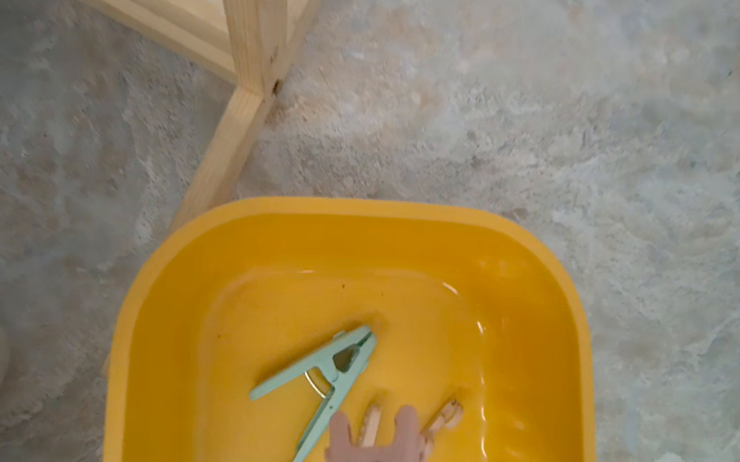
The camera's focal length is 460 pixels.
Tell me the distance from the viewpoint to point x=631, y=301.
I'd say 26.1 cm.
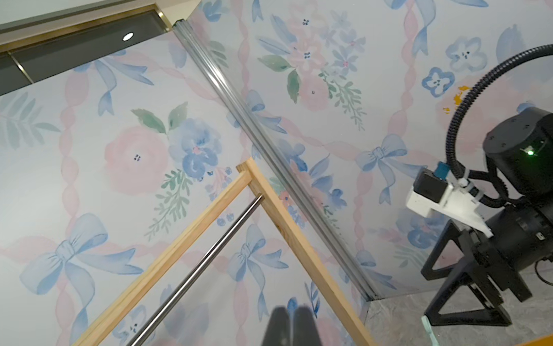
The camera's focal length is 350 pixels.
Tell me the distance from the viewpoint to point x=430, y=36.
I'd say 66.1 cm.
